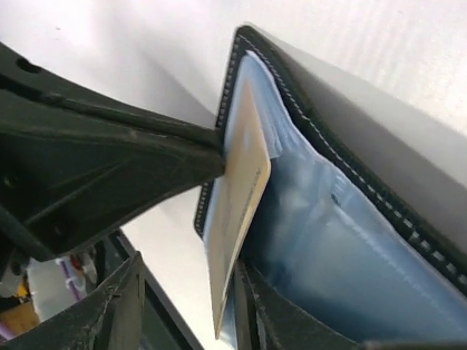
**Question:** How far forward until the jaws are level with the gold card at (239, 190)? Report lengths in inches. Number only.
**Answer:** 1.0

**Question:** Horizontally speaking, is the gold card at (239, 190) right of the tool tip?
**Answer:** Yes

